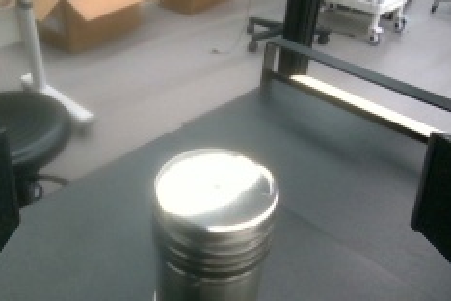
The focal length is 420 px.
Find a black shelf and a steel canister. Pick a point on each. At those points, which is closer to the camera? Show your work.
Black shelf: pixel (359, 190), depth ≈ 24.6 cm
Steel canister: pixel (212, 251), depth ≈ 12.3 cm
Compare the depths: 12.3 < 24.6
Answer: steel canister
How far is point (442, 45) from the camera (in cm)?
236.6
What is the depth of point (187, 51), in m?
2.29
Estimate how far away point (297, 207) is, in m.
0.23
